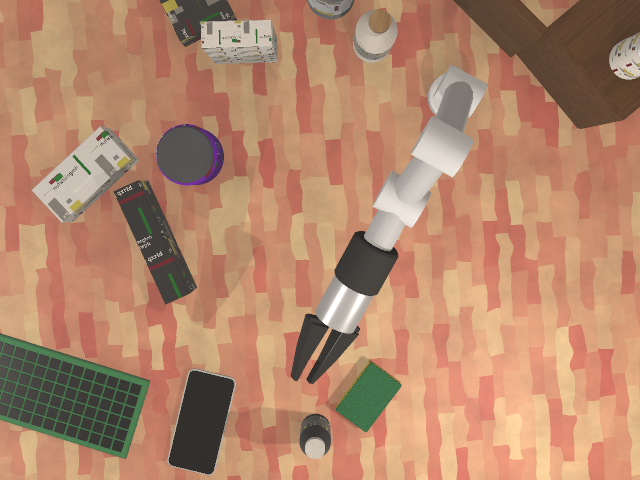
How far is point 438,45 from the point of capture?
5.378 feet

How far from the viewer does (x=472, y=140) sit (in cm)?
131.4

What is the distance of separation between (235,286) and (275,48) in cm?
37.9

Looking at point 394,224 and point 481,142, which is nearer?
point 394,224

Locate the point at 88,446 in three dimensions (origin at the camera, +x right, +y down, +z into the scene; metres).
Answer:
(-0.366, 0.327, 1.661)

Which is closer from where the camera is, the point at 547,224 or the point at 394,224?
the point at 394,224

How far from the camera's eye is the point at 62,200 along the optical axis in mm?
1577

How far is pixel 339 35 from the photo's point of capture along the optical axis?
163.9cm

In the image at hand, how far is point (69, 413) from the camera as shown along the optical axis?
1.655 meters

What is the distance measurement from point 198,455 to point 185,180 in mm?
454

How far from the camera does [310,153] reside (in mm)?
1649

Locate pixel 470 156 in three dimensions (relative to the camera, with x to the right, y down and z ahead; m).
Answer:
(0.236, -0.131, 1.648)

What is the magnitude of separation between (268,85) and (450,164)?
44.0cm

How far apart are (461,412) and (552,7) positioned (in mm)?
652

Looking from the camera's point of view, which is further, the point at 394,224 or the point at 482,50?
the point at 482,50

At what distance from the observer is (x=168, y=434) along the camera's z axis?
1.674 meters

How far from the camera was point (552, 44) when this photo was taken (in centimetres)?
142.9
